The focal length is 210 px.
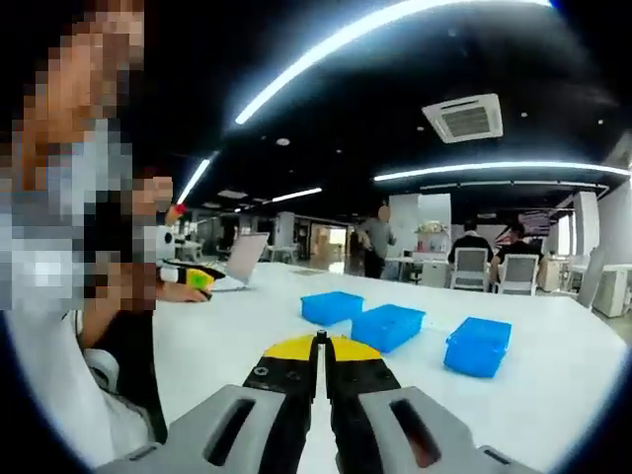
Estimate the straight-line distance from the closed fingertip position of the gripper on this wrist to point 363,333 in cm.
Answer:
33.4

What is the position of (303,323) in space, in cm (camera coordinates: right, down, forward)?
(-4.5, 22.7, 52.9)

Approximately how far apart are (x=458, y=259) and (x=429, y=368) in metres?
2.456

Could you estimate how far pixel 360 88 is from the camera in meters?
1.849

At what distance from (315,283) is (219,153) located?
373.8 cm

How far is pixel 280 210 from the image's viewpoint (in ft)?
17.629

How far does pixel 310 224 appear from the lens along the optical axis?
515.0 centimetres

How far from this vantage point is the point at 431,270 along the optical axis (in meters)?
2.894

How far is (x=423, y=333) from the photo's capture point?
44.7 cm

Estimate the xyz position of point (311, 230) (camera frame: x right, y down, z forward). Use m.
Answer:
(-0.214, -0.203, 5.124)

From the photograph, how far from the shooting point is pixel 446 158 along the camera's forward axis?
300.9 cm

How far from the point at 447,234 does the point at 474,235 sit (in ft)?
4.639

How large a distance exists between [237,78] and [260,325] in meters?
2.496

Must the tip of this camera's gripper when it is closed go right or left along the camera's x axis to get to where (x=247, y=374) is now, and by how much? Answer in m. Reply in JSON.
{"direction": "left", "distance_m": 0.129}

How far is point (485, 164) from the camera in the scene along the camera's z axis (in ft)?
8.793

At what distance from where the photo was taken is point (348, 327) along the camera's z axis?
20.13 inches

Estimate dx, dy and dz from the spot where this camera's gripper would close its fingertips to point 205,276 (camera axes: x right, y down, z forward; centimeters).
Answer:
(-19.8, 0.7, 17.3)

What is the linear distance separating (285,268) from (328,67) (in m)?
1.985

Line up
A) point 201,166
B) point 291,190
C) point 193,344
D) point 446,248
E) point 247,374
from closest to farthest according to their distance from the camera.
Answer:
1. point 247,374
2. point 193,344
3. point 446,248
4. point 201,166
5. point 291,190

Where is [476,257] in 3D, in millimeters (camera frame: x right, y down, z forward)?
(1918, 226, 2039)

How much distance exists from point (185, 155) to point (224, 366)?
4.591 metres

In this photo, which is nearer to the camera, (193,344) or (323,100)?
(193,344)

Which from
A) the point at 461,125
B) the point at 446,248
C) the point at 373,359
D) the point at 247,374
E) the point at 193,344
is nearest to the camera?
the point at 373,359

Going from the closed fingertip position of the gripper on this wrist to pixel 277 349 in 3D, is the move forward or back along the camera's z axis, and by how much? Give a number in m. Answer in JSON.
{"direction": "back", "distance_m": 0.041}

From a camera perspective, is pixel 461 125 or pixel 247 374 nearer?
pixel 247 374

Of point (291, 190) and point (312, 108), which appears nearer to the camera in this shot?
point (312, 108)

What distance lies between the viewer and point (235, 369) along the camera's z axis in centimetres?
27.8
